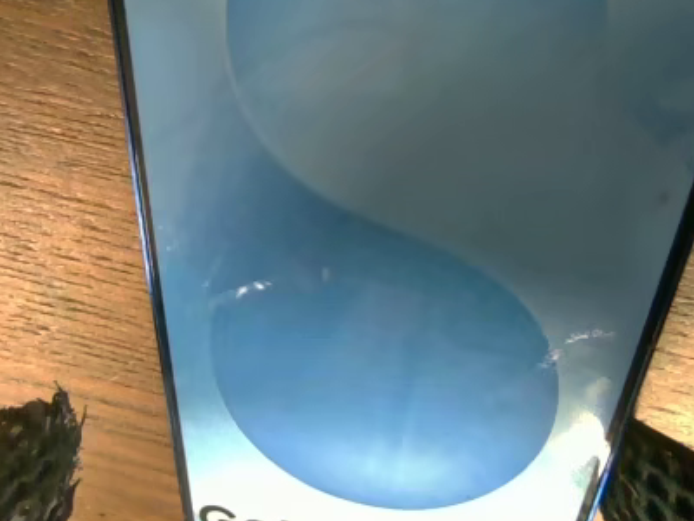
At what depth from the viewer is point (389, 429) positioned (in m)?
0.090

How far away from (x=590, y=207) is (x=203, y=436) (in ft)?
0.231

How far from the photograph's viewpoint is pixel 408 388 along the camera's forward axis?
86 mm

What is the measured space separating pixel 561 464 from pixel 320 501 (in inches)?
1.62

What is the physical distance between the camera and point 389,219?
0.243 ft

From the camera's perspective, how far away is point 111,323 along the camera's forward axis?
0.348ft

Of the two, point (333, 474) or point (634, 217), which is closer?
point (634, 217)

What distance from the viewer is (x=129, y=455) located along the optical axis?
124 mm

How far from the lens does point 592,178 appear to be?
0.225 feet

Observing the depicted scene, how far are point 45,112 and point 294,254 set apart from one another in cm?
4.7

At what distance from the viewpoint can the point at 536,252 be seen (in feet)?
0.242

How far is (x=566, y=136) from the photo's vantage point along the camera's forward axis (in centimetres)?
6.7

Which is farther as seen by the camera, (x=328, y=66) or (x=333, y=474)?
(x=333, y=474)

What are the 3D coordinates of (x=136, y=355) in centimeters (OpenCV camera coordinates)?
(-4.1, 1.8, 10.9)

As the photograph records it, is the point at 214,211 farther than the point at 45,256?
No

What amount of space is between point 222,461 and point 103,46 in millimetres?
69

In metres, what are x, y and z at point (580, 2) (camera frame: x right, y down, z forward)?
(0.025, -0.028, 0.060)

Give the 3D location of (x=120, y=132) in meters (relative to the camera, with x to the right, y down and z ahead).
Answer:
(-0.035, -0.020, 0.087)

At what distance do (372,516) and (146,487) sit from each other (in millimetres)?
57

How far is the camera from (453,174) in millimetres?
70

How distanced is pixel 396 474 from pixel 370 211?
47 mm
